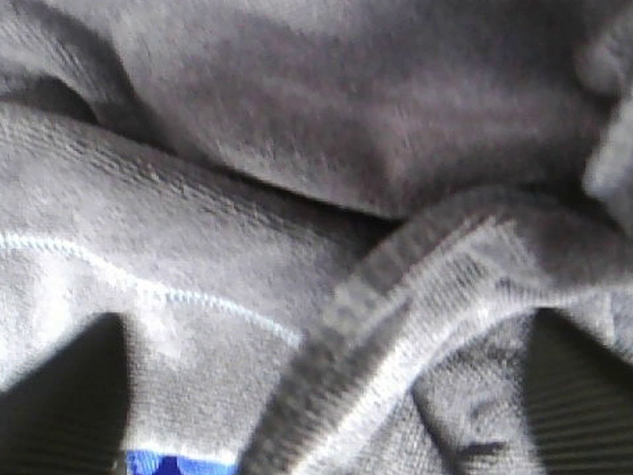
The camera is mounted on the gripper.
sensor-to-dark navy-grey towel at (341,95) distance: 144 mm
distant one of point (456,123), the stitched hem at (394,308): Point (456,123)
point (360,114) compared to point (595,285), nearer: Point (595,285)
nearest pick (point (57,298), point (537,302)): Point (537,302)
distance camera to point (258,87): 147 mm
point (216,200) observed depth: 148 mm
